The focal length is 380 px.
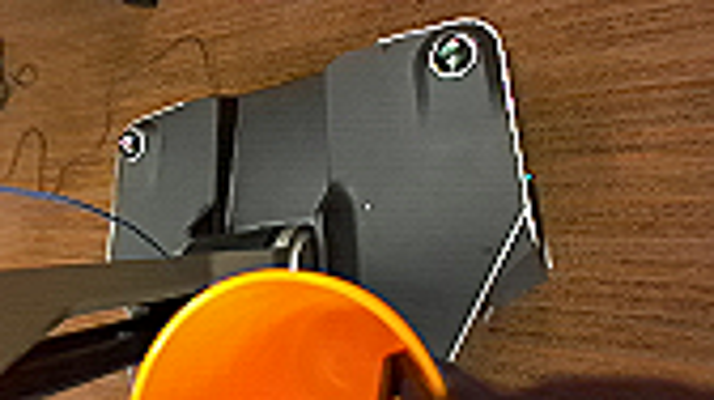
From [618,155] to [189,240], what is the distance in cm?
60.9

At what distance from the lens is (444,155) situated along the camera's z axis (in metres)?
0.44

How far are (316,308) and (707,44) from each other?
66.6 centimetres

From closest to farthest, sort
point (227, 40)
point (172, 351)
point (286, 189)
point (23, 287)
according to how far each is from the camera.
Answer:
point (172, 351) → point (23, 287) → point (286, 189) → point (227, 40)

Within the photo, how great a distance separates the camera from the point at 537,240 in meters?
0.44

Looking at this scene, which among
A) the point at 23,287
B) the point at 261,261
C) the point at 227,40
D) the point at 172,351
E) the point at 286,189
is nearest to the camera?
the point at 172,351

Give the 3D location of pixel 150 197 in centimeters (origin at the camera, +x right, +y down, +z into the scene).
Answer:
(-33.6, -0.3, 62.8)

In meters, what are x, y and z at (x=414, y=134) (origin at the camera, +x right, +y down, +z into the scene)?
(0.070, -0.079, 0.462)

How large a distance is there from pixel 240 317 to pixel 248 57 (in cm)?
70.5

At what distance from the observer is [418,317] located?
414 mm

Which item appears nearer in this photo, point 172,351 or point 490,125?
point 172,351

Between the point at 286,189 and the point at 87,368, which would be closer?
the point at 87,368

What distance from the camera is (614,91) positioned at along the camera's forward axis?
1.661ft

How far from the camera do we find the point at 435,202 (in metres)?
0.44

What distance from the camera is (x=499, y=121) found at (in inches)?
16.86

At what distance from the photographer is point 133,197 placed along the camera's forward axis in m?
0.64

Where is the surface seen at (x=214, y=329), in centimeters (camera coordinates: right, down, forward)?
(-5.1, 4.7, 13.9)

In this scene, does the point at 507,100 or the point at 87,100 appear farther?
the point at 87,100

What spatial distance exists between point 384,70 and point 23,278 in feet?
1.35

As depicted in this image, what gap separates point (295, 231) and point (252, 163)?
0.725ft

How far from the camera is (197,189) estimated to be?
58.9 cm

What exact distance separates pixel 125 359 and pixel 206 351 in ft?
0.64

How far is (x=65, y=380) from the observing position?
0.790 feet
